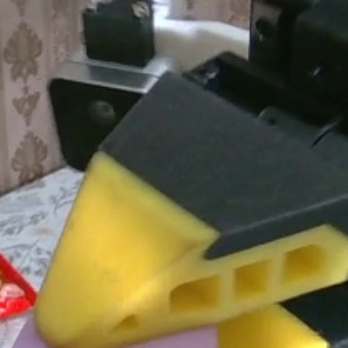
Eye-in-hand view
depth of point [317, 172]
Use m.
0.127 metres

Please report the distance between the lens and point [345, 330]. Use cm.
16.3 centimetres

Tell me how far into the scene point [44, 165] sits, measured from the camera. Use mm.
840 millimetres

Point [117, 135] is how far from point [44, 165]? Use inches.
28.3 inches

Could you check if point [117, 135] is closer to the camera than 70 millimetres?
no

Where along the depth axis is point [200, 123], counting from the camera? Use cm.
14.0 centimetres

